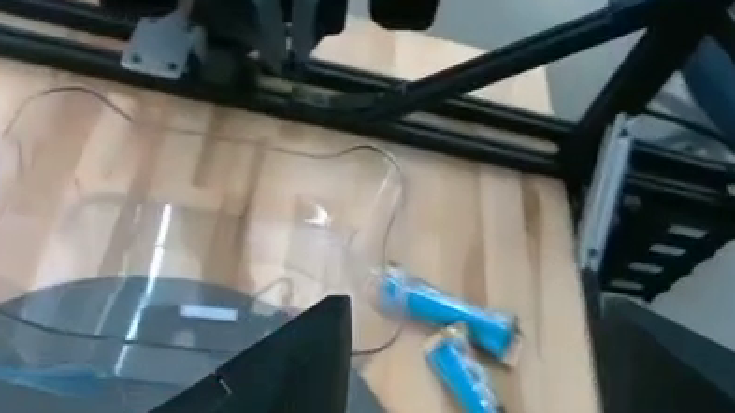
In terms of distance to the camera, between the point at x=257, y=169 and the point at x=668, y=322 the larger belongs to the point at x=257, y=169.
In terms of distance to the camera, between the point at x=545, y=200 and the point at x=90, y=234 the larger belongs to the point at x=545, y=200.
In terms of distance to the camera, between the point at x=500, y=400 and the point at x=382, y=14 the larger belongs to the point at x=500, y=400.
